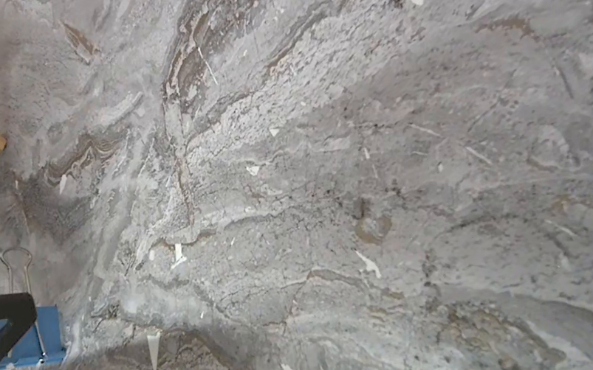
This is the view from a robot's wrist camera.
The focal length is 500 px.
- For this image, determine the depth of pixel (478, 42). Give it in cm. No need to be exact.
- 19 centimetres.
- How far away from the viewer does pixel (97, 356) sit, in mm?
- 275 millimetres.
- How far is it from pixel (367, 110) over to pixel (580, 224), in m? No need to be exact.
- 0.08 metres.
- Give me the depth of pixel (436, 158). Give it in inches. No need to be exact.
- 8 inches.
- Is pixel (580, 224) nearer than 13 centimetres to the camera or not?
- Nope.
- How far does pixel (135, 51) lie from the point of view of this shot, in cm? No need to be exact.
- 29 centimetres.
